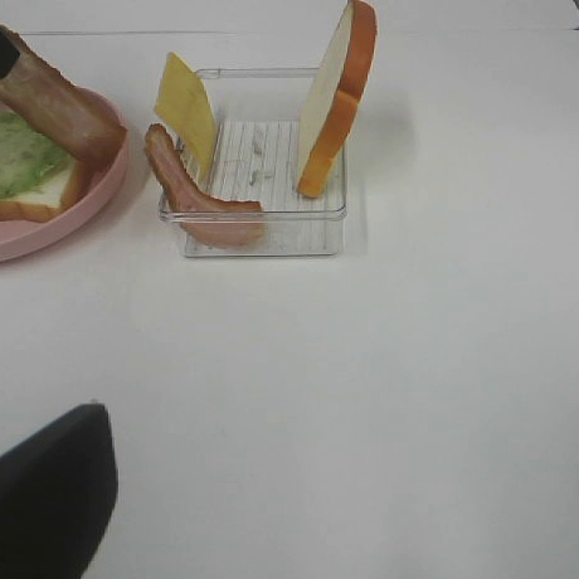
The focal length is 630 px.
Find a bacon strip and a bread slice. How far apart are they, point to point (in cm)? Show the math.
Bacon strip: at (33, 88), depth ≈ 45.2 cm
Bread slice: at (337, 88), depth ≈ 43.8 cm
Difference in the image plane ≈ 21.6 cm
Depth difference = 45.2 - 43.8 = 1.4 cm
Distance = √(difference in the image plane² + depth difference²) = √(21.6² + 1.4²) = 21.6 cm
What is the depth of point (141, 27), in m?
0.705
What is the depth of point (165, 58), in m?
0.662
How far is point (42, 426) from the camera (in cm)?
38.6
